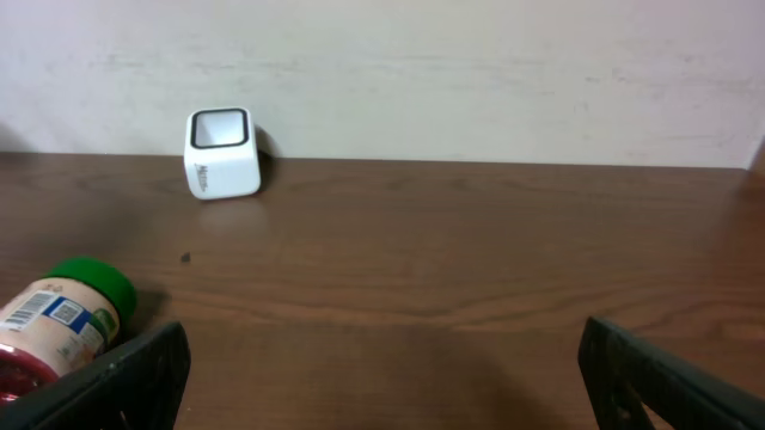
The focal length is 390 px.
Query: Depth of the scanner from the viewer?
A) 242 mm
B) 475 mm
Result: B) 475 mm
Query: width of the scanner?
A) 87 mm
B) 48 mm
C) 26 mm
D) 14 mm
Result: A) 87 mm
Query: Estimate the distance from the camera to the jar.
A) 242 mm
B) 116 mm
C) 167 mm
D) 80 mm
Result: A) 242 mm
